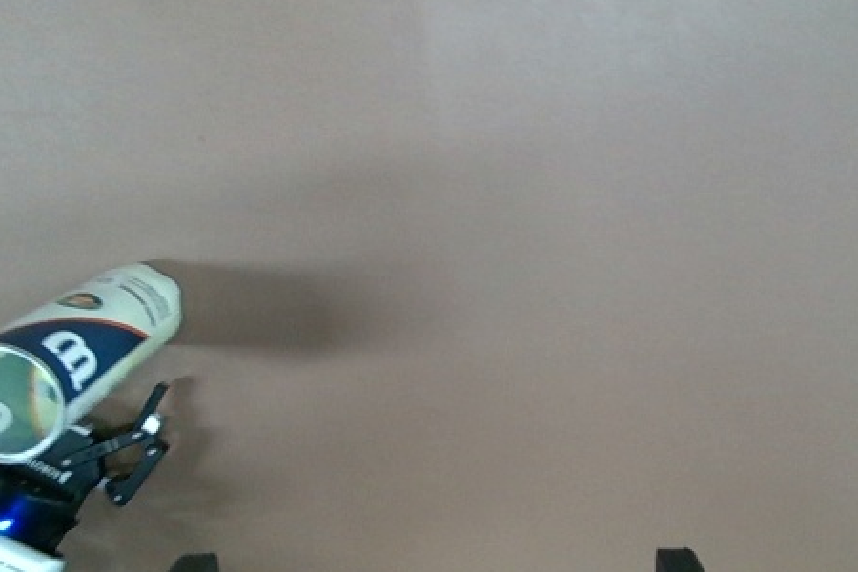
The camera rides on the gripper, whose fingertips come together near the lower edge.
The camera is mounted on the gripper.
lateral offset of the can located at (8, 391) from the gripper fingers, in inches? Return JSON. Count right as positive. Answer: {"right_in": -11.6}
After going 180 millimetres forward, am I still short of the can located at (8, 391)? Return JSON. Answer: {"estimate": true}
